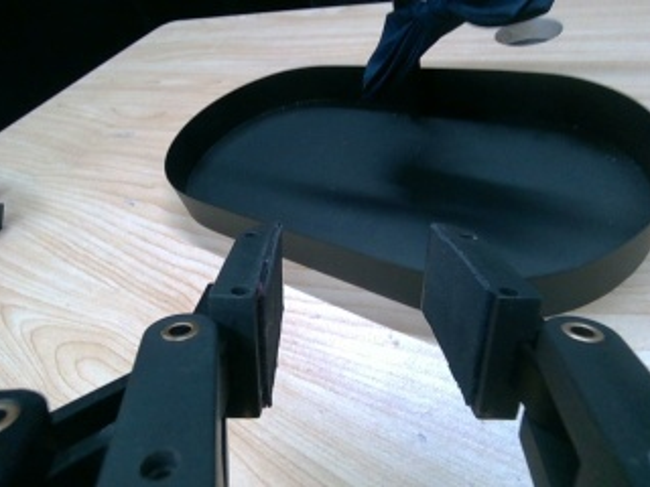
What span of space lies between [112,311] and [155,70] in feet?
1.26

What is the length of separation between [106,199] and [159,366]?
324 millimetres

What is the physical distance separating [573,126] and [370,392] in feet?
0.62

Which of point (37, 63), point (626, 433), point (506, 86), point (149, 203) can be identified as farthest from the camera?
point (37, 63)

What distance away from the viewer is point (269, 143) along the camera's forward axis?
33.2 centimetres

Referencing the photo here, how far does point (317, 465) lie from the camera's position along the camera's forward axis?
0.17 meters

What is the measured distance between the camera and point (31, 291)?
11.27 inches

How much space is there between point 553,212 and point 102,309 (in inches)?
9.86

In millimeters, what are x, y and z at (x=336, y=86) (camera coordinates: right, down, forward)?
(8, -120, 337)

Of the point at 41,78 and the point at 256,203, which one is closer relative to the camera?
the point at 256,203

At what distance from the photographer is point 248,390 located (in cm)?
7.7

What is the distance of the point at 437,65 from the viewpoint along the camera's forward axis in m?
0.35

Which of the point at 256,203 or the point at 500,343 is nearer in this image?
the point at 500,343

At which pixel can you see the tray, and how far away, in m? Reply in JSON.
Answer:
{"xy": [427, 173], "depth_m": 0.260}

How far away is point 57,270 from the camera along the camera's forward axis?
0.29 m

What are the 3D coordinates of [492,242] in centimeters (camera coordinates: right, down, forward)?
(8.0, 0.0, 21.3)

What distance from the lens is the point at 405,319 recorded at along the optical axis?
0.653 ft

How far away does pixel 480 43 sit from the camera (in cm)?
36.2
